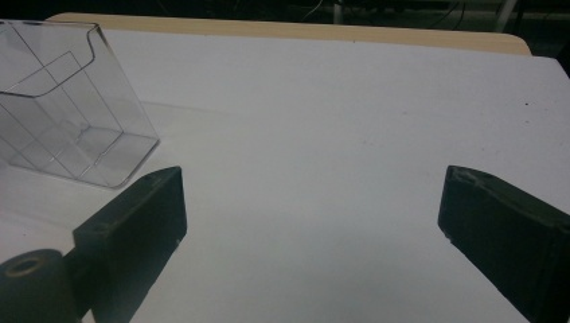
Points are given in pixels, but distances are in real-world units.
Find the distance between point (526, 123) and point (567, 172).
55 mm.
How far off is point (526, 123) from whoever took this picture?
242 mm.
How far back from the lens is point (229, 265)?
180 mm.
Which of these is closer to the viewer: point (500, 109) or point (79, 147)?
Point (79, 147).
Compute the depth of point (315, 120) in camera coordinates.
268 mm.
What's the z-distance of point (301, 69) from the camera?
331 mm.
